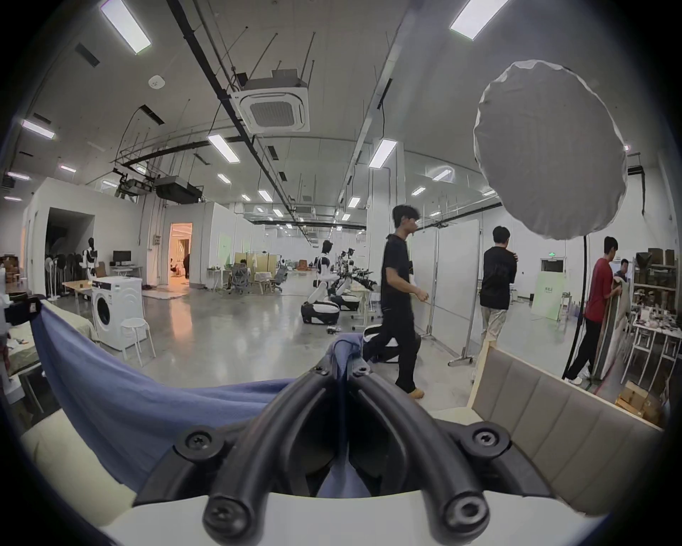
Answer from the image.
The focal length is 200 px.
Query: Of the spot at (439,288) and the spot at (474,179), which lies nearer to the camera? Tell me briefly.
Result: Closer: the spot at (439,288)
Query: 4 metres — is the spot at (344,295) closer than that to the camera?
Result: No
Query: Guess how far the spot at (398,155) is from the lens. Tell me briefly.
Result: Somewhere near 5.84 metres.
